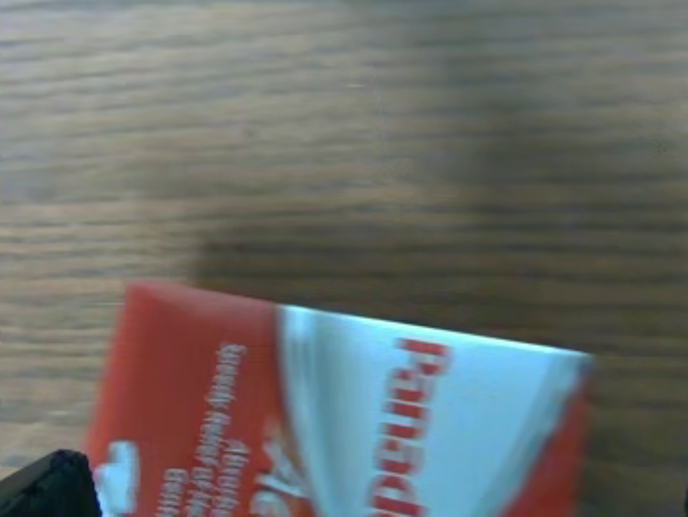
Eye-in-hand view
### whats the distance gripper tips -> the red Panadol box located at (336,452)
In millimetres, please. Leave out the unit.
13

